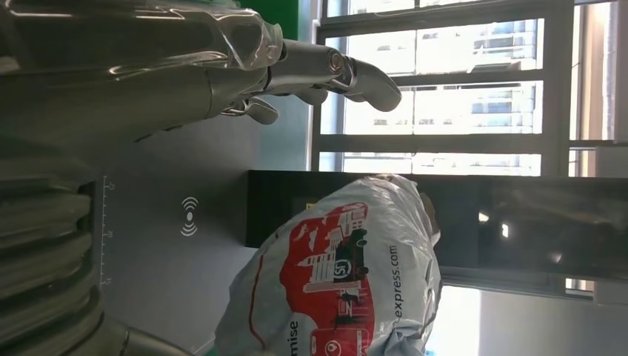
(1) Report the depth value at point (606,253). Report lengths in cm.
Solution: 44.4 cm
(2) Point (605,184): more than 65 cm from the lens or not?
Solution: No
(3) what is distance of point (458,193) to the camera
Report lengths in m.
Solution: 0.498 m
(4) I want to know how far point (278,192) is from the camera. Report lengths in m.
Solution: 0.603 m
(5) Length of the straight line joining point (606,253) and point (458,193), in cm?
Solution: 20.9 cm
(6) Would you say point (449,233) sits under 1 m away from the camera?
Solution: Yes
